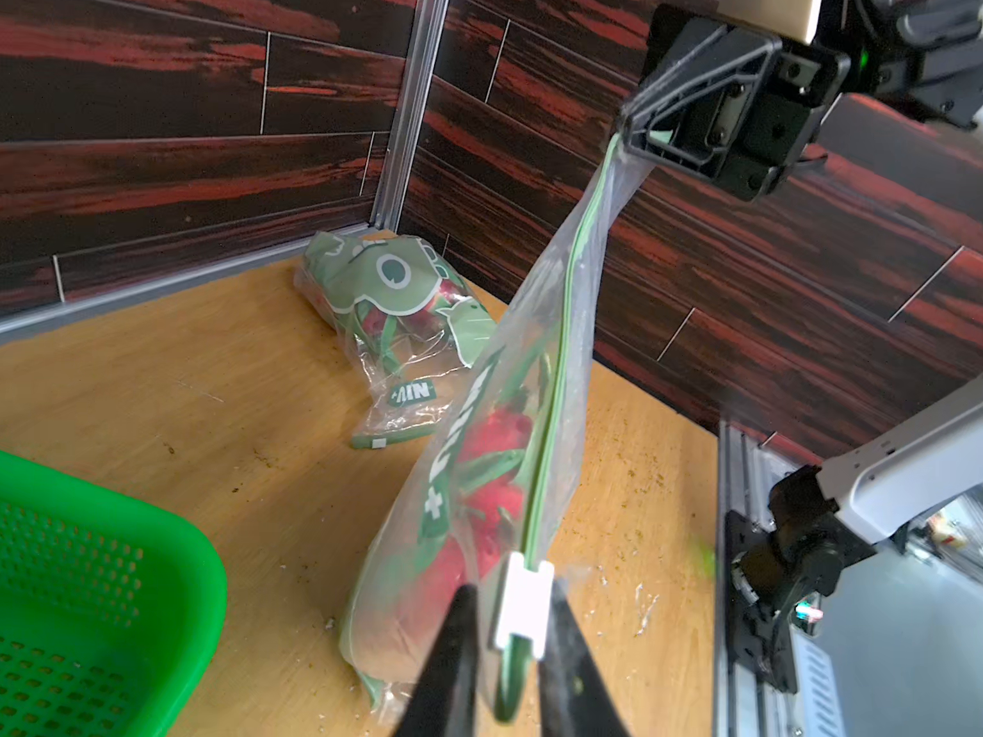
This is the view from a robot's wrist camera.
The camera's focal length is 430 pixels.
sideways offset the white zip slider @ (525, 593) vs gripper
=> right by 0.5 cm
